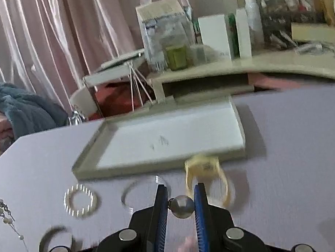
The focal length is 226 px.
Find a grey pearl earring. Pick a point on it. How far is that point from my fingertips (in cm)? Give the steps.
Where the fingertips would meet: at (183, 197), depth ≈ 12.9 cm
Grey pearl earring: at (183, 206), depth ≈ 12.5 cm
Forward = object depth − fingertip depth = 12.5 − 12.9 = -0.4 cm
Right of the fingertips ≈ 0.0 cm
Down from the fingertips ≈ 0.5 cm
Total distance = √(forward² + right² + down²) = √((-0.4)² + 0.0² + 0.5²) = 0.6 cm
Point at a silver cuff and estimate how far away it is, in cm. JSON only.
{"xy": [54, 239], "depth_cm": 26.4}
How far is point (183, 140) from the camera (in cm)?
40.9
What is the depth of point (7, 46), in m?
1.10
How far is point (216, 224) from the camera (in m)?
0.08
